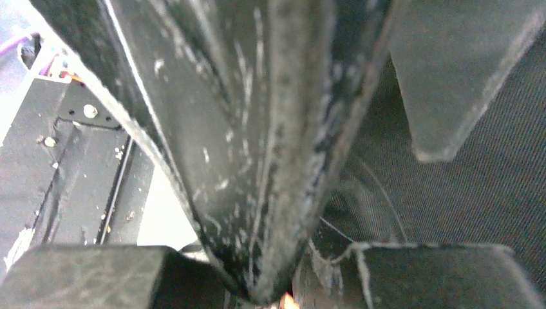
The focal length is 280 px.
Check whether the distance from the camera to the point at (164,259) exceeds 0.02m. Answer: yes
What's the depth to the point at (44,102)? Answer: about 33.0cm
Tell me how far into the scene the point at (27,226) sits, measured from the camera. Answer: about 28.3cm
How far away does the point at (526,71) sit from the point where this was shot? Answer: about 12.9cm
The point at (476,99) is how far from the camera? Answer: about 9.1cm
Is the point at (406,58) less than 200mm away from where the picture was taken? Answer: yes
